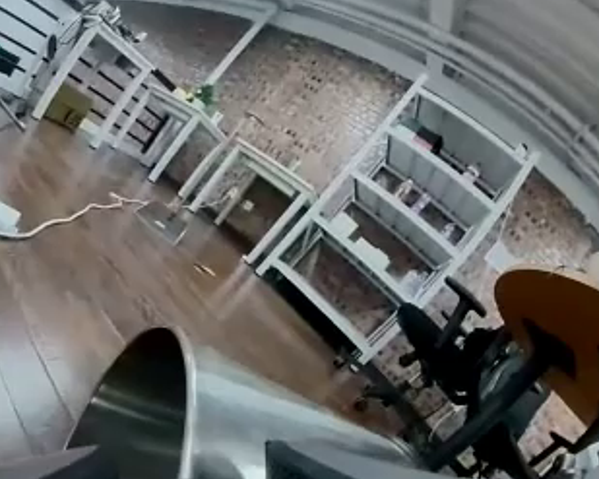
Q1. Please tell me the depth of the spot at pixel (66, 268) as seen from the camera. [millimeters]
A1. 447 mm, roughly.

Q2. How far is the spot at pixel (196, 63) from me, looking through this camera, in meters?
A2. Estimated at 3.651 m.

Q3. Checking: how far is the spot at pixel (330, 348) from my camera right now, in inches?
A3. 75.3 in from the camera.

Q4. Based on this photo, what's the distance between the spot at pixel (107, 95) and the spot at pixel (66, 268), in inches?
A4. approx 124.2 in

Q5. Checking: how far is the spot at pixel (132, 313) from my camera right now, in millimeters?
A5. It's 507 mm away.

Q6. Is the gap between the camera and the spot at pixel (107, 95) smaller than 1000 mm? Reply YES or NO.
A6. NO.

